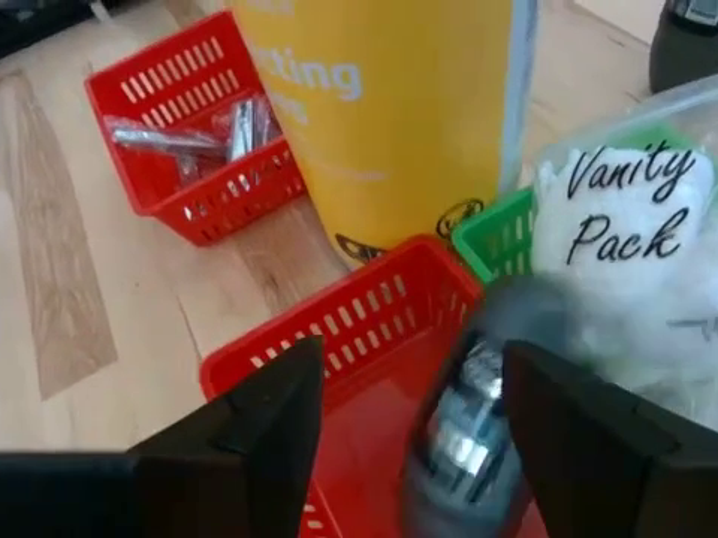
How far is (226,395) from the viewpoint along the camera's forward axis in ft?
0.246

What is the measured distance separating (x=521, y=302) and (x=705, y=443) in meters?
0.087

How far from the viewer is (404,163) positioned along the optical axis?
0.174 meters

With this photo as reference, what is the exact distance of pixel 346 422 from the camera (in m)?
0.230

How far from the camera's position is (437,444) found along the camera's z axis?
0.141 meters

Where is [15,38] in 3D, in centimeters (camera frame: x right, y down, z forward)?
(-33.8, -22.7, 48.0)

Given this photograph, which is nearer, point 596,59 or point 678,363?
point 678,363

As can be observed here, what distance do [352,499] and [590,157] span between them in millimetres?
171

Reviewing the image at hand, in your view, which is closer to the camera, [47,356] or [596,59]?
[47,356]

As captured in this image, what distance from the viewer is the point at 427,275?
0.219 meters

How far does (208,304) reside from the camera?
0.282 metres

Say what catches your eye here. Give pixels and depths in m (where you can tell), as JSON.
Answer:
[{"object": "clear-wrapped white lumpy packet", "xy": [681, 256]}, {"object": "small silvery tube", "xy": [243, 130], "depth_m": 0.323}]

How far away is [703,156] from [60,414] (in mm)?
313

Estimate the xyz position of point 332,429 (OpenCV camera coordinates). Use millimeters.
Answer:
(-12, 76, 229)

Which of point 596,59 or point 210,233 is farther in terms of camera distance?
point 596,59

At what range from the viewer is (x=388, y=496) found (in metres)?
0.209

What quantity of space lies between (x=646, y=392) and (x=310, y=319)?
0.421 ft

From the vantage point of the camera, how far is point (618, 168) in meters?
0.163
